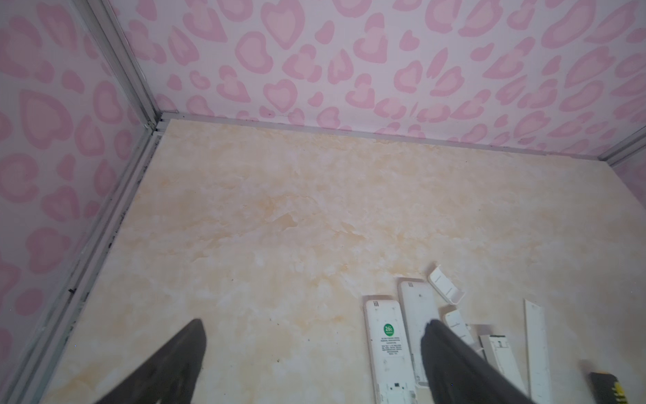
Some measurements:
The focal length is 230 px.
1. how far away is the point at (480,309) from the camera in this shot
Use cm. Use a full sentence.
The point at (480,309) is at a depth of 38.9cm.
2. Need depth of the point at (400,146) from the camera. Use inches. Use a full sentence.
The range from the camera to the point at (400,146) is 22.0in.
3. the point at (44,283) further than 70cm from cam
no
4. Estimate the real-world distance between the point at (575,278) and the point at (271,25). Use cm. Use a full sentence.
The point at (575,278) and the point at (271,25) are 70.1cm apart.
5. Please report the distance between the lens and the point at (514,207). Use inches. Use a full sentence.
The estimated depth of the point at (514,207) from the camera is 20.3in.
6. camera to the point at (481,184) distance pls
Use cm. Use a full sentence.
From where the picture was taken, the point at (481,184) is about 53.4cm away.
